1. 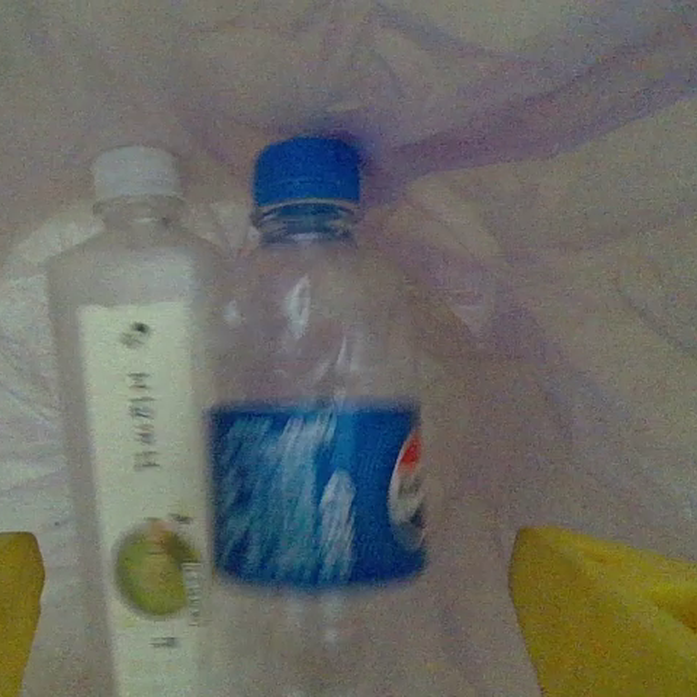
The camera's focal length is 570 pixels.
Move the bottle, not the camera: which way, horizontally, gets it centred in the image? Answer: Right
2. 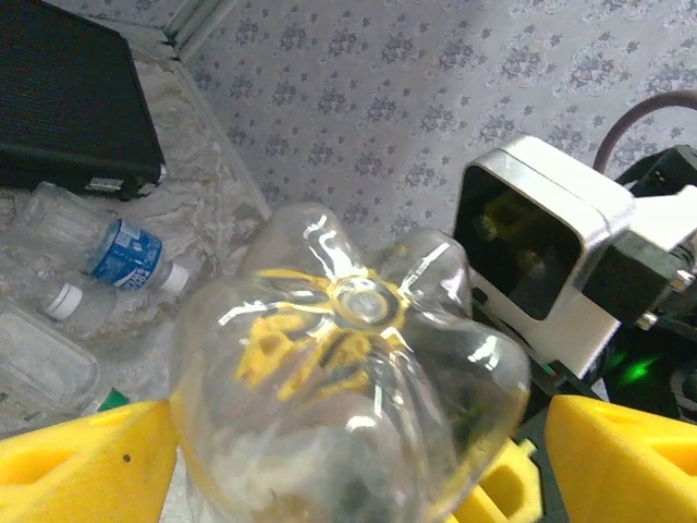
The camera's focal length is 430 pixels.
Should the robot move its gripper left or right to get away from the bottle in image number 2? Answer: Right
